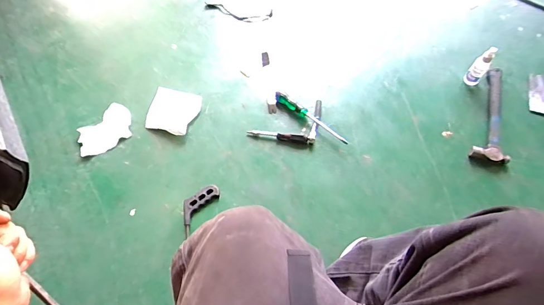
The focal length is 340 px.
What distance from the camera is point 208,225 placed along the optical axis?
1.701 feet

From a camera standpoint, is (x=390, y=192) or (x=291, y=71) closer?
(x=390, y=192)

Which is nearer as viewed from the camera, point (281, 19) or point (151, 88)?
point (151, 88)

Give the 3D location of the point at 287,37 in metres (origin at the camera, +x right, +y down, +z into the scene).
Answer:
(0.053, -0.388, 1.154)

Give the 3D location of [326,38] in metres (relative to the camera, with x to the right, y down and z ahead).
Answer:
(0.187, -0.389, 1.175)

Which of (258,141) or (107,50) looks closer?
(258,141)

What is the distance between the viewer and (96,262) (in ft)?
2.764

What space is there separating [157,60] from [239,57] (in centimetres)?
26.4

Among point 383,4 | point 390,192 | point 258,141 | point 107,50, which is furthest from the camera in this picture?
point 383,4

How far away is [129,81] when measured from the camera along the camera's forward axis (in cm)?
106.0

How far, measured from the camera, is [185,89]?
1059 millimetres

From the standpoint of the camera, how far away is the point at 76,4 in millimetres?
1220

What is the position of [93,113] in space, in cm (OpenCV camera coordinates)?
(-52.4, -11.5, 101.0)

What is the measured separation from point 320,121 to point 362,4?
57.9 centimetres

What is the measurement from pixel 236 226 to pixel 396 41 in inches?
38.91

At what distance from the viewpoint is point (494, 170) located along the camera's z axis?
953 millimetres

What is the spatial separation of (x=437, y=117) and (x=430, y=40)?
34.2 cm

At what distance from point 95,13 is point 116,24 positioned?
10.4cm

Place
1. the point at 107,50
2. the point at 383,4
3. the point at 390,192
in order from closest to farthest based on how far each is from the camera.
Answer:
the point at 390,192 < the point at 107,50 < the point at 383,4

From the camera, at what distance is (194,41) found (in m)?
1.147

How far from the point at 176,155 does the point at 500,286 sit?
80.3 cm

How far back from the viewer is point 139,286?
0.800 metres

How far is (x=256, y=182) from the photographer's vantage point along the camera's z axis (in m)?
0.923
